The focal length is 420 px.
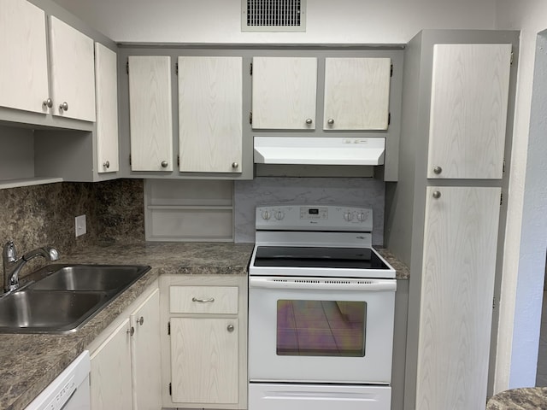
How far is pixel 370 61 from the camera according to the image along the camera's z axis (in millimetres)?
2303

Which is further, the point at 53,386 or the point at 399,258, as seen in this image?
the point at 399,258

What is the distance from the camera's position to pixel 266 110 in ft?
7.71

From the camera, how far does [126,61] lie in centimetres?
236

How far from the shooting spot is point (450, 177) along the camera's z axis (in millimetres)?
2066

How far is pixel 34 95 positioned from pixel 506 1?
239 cm

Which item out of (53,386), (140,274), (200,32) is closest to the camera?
(53,386)

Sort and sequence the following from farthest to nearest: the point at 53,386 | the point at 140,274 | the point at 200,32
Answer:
1. the point at 200,32
2. the point at 140,274
3. the point at 53,386

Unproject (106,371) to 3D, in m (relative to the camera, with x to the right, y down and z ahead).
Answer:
(-0.61, 0.61, 1.54)

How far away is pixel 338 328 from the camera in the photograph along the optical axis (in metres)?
2.20

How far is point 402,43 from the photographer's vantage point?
2395 millimetres

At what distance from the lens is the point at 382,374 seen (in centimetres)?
220

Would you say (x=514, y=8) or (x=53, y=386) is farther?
(x=514, y=8)

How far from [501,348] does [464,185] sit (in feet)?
2.90

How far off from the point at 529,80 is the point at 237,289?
5.66 ft

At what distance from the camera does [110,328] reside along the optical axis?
159 centimetres

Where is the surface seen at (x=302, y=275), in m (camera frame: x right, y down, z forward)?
(0.15, 0.36, 2.14)

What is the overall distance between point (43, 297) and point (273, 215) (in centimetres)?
136

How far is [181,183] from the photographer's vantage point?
2.74 m

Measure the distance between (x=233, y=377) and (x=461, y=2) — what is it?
2.52 metres

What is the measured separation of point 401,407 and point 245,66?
6.71 feet

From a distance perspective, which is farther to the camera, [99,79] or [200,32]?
[200,32]

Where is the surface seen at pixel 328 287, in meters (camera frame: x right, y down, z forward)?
(0.28, 0.42, 2.13)
